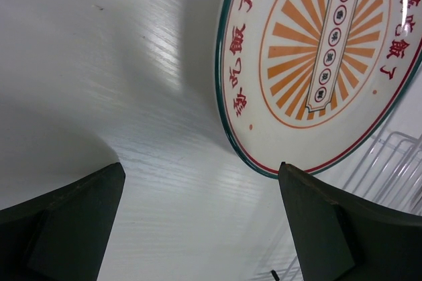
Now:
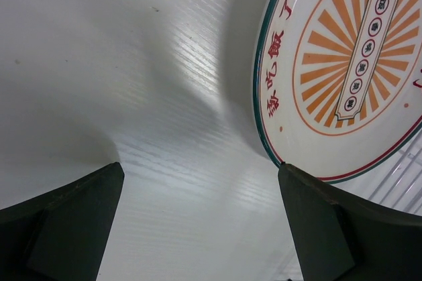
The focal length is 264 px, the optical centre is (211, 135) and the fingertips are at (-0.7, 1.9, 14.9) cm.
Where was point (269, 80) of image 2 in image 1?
[233, 77]
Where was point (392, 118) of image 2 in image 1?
[362, 105]
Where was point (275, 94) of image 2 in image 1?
[242, 92]
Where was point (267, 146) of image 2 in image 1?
[236, 146]
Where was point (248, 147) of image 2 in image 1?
[220, 148]
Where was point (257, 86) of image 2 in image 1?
[221, 85]
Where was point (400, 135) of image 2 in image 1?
[371, 121]
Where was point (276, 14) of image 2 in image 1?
[234, 7]
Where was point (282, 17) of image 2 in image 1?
[241, 9]
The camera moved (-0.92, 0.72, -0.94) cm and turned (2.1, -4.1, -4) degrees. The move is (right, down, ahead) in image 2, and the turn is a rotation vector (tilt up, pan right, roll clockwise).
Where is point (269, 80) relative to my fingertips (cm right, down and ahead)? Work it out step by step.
Same point in image 1: (233, 77)
Lens distortion: small
Corrected for the turn = (233, 77) rotated by (-2.1, 4.1, 4) degrees = (256, 89)
Parallax in x = 256 - 269 = -13 px
Pixels from centre = 256 - 211 = 45 px
Depth = (focal length * move right - pixels from centre * move ahead) / parallax = (264 * (-0.92) - 45 * (-0.94)) / (-13) = (-242.88 - (-42.3)) / (-13) = -200.58 / (-13) = 15.4 cm
Right of the camera = (x - centre x) * depth / focal length = (269 - 211) * 15.4 / 264 = 3.4 cm
Down from the camera = (y - centre y) * depth / focal length = (80 - 135) * 15.4 / 264 = -3.2 cm
Offset = (right, down, depth) - fingertips = (3.4, -3.2, 15.4) - (-0.7, 1.9, 14.9) = (4.1, -5.1, 0.5) cm
Is that point where the fingertips would close? no
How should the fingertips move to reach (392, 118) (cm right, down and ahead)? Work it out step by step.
Same point in image 1: (362, 105)
Lens distortion: small
Corrected for the turn = (362, 105) rotated by (-2.1, 4.1, 4) degrees = (389, 125)
Parallax in y = 125 - 118 = 7 px, too small to triangulate
Depth ≈ 23.0 cm
Right of the camera ≈ 16.1 cm
Down from the camera ≈ -1.5 cm
Offset = (right, down, depth) - fingertips = (16.1, -1.5, 23.0) - (-0.7, 1.9, 14.9) = (16.8, -3.4, 8.1) cm
Is that point where the fingertips would close? no
